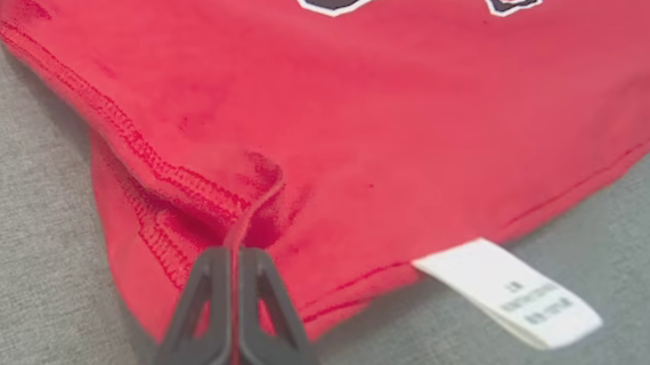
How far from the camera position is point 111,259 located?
147mm

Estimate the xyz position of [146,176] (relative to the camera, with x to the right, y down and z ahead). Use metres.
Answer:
(-0.047, -0.002, 0.146)

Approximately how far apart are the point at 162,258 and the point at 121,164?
0.120ft

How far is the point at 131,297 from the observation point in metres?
0.137

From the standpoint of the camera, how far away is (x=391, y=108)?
214 millimetres

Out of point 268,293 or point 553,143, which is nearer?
point 268,293

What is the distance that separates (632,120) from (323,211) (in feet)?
0.508

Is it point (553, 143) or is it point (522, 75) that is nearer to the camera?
point (553, 143)

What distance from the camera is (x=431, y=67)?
23.7 centimetres

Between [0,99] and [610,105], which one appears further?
[610,105]

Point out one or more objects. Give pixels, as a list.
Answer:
- white tag (505, 298)

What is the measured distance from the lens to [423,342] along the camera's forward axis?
182mm

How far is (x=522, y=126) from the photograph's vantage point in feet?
0.720

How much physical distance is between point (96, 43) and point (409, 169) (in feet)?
0.380

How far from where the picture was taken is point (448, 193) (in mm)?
183

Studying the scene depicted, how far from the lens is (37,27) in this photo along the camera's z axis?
0.191 meters

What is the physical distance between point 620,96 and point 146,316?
0.685 feet

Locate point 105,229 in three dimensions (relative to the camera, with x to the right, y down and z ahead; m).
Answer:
(-0.062, 0.013, 0.153)
